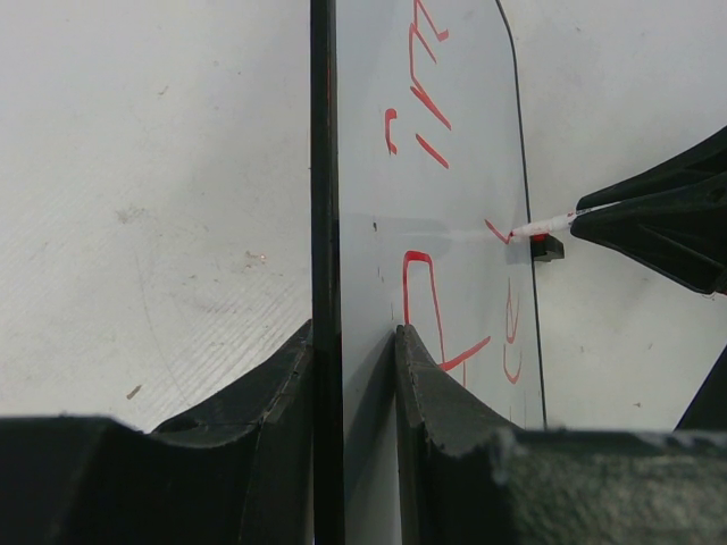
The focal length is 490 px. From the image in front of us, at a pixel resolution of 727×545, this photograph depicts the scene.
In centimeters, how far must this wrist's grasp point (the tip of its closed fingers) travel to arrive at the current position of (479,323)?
9.8

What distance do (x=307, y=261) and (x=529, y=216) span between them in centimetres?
18.4

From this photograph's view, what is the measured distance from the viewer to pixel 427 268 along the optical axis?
17.7cm

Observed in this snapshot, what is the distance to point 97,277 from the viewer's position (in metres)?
0.36

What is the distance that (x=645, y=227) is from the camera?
0.26 meters

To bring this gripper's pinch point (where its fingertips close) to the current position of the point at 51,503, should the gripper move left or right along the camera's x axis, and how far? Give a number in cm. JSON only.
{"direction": "left", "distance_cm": 1.9}

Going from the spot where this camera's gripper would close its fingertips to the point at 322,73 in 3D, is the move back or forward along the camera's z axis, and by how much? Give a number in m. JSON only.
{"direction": "back", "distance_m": 0.021}

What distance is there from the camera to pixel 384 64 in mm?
163

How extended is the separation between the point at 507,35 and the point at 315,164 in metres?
0.35

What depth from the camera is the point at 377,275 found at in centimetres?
14.0

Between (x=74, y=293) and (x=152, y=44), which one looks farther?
(x=152, y=44)

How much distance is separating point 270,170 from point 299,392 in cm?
31.4

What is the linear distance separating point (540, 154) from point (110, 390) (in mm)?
388

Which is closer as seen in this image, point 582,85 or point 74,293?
point 74,293

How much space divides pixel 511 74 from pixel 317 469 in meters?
0.37

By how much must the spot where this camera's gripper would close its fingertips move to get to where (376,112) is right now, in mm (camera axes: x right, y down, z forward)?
(5, -68, 3)

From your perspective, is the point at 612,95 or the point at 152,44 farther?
the point at 612,95

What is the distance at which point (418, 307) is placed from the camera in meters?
0.16

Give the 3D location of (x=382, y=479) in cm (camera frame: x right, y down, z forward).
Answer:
(0.5, 5.3, 12.5)

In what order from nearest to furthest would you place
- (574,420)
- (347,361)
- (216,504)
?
(216,504) < (347,361) < (574,420)

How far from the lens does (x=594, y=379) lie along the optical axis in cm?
39.6

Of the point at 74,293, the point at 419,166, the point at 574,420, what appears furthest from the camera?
the point at 574,420

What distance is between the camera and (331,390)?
114 mm

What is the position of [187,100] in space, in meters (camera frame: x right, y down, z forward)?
(-0.138, -0.135, 0.390)

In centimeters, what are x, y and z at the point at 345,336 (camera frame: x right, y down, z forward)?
(-0.4, 1.6, 12.0)

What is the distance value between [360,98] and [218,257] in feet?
0.84

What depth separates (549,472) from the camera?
3.2 centimetres
